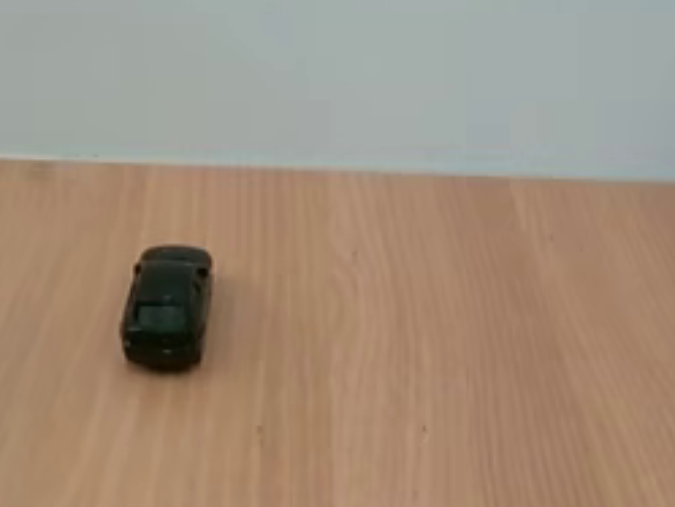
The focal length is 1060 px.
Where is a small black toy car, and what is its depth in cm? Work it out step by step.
Pixel: (164, 329)
Edges: (129, 302), (207, 311)
Span in the image = √((207 − 129)² + (311 − 302)²) = 79 px
Actual span ≈ 2.7 cm
Distance = focal length × actual span ÷ span in the image = 1060 × 2.7 ÷ 79 = 36.2 cm
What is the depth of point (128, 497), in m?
0.310
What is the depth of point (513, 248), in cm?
43.6
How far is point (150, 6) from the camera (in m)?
0.442
